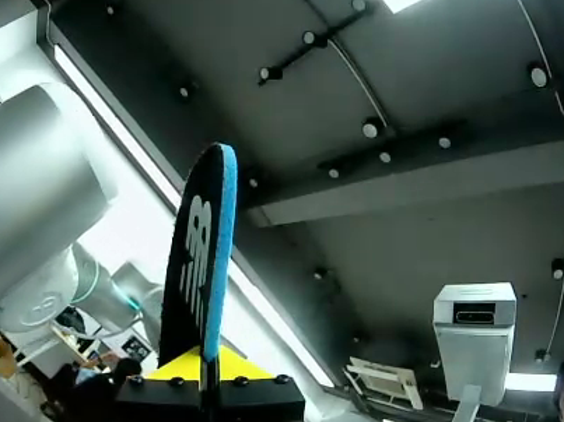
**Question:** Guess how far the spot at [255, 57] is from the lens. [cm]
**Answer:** It's about 237.7 cm away.

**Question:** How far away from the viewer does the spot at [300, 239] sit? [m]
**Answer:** 3.695 m, roughly.

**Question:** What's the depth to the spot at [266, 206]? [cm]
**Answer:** Roughly 312.6 cm.

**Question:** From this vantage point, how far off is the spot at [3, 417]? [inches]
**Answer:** 13.9 in from the camera.

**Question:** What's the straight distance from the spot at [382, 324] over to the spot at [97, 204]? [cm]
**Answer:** Around 407.1 cm.

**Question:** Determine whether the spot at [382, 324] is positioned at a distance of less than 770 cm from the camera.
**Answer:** yes

